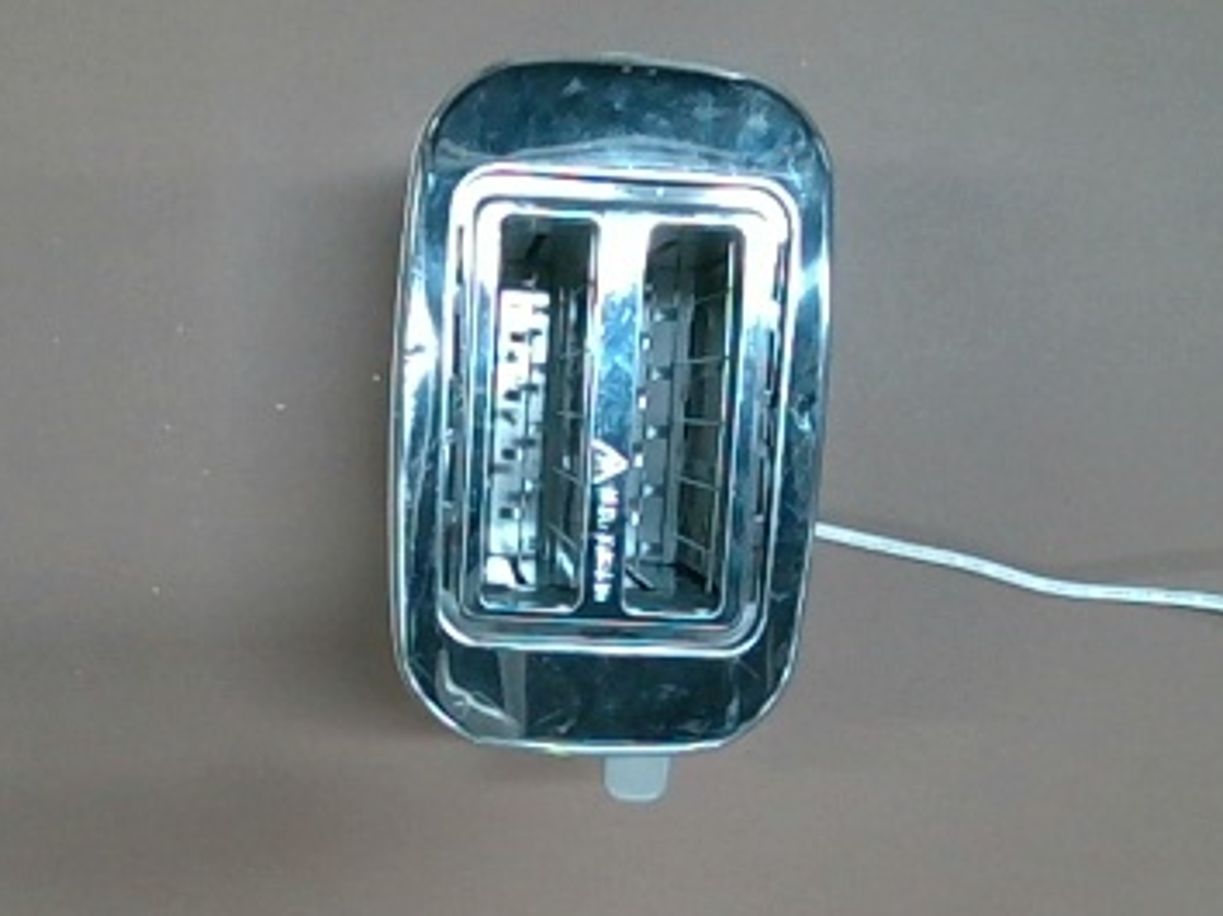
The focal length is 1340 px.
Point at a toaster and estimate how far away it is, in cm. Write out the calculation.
Pixel: (609, 451)
Edges: (591, 750), (624, 63)
Apparent size = √((624 − 591)² + (750 − 63)²) = 688 px
Actual size ≈ 24.4 cm
Distance = focal length × actual size / apparent size = 1340 × 24.4 / 688 = 47.5 cm
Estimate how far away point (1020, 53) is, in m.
0.639
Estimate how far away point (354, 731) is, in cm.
67.4
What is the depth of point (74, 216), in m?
0.631
